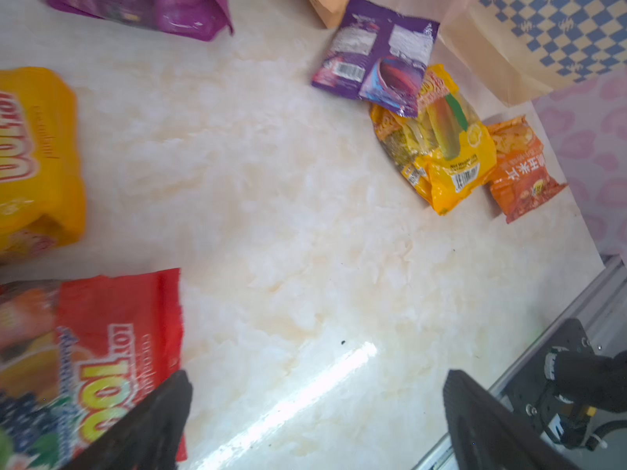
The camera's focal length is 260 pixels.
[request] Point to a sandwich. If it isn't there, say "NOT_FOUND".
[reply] NOT_FOUND
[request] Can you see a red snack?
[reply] yes
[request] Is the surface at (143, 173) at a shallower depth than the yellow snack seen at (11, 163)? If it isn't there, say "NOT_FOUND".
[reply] no
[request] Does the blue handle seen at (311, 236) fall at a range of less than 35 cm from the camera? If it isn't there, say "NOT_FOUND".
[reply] NOT_FOUND
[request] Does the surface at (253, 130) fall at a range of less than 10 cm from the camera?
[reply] no
